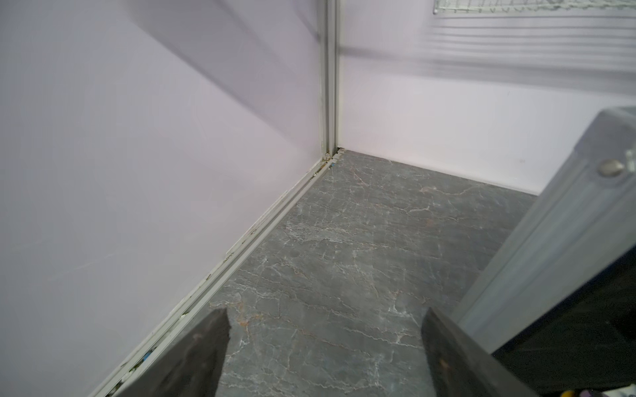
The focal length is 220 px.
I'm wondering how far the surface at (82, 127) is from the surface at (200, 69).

roughly 5.4 in

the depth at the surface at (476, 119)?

roughly 16.7 in

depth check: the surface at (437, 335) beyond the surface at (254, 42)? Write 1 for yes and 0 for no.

0

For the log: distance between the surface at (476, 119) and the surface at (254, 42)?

roughly 16.5 in

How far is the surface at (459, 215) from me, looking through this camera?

roughly 14.8 in

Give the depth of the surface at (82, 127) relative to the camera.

roughly 8.0 in

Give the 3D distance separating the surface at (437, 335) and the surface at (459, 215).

roughly 13.8 in

